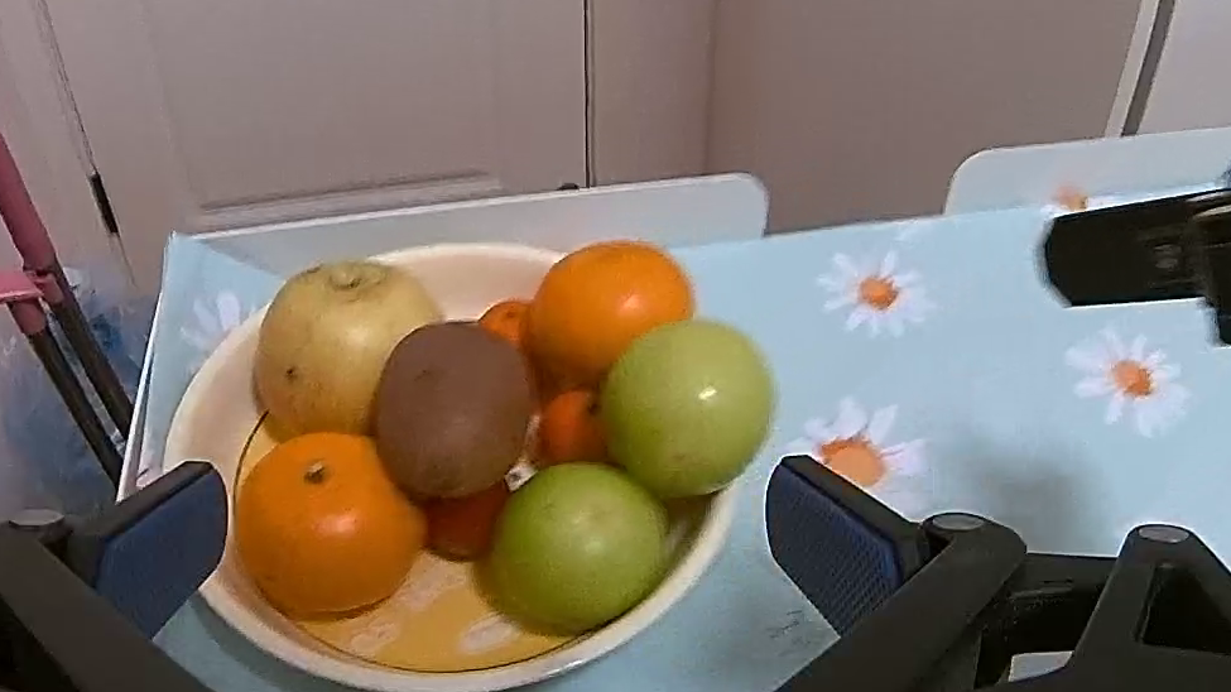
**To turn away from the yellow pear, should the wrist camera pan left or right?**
Right

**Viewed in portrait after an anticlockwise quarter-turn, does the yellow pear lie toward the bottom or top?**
Bottom

